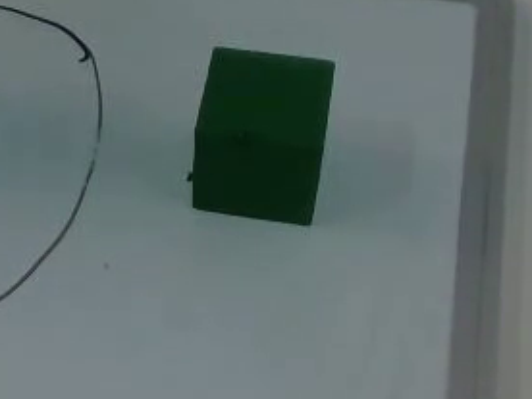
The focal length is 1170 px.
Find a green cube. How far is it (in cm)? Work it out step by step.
Location: (261, 130)
Endpoints: (249, 217), (271, 55)
Size in pixels = sqrt((271 - 249)^2 + (217 - 55)^2) = 163 px
Actual size: about 6.6 cm
Distance = focal length * actual size / size in pixels = 1170 * 6.6 / 163 = 47.4 cm
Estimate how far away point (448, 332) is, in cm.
43.9
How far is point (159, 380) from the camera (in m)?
0.43
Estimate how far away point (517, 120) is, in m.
0.51
